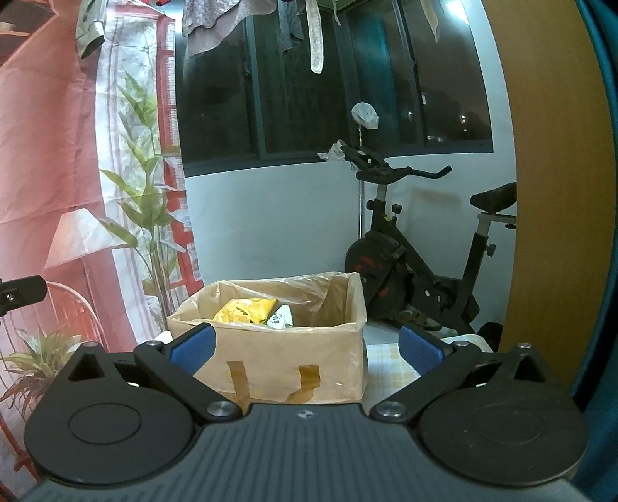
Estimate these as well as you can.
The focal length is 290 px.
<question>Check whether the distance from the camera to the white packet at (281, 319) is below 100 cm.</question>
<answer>yes</answer>
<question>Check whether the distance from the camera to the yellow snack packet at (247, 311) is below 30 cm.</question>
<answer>no</answer>
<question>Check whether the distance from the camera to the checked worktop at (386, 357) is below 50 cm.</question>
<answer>no</answer>
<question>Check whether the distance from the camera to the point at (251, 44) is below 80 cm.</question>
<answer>no</answer>
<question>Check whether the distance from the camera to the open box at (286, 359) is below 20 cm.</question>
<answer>no</answer>
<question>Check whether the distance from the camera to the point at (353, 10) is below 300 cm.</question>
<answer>yes</answer>
